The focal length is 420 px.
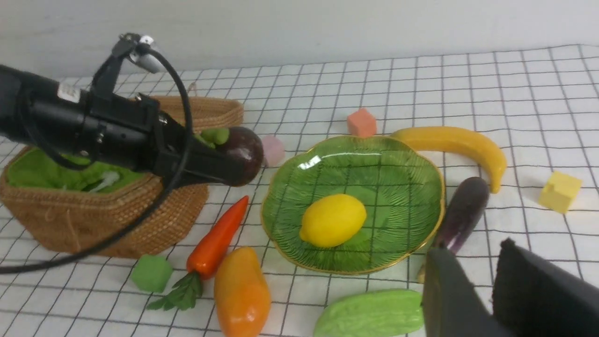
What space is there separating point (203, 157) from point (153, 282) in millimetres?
246

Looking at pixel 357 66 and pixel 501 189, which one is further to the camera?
pixel 357 66

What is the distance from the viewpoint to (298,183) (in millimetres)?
656

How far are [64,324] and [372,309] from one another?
412mm

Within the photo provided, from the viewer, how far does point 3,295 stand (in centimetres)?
62.1

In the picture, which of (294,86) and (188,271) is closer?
(188,271)

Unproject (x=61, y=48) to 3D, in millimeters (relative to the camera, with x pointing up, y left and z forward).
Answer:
(317, 613, 1057)

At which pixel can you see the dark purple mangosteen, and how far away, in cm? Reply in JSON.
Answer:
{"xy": [244, 150], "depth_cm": 44.4}

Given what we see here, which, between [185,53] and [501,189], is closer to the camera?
[501,189]

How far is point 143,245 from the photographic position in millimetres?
597

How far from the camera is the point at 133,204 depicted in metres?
0.55

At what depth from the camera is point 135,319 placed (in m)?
0.55

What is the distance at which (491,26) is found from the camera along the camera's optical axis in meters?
0.82

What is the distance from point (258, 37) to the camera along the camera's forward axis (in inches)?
36.58

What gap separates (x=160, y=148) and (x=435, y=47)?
67.7cm

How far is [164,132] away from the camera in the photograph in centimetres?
39.4

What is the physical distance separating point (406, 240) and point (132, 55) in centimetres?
38.7

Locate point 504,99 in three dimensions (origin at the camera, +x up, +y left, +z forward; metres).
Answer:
(0.131, -0.334, 0.729)
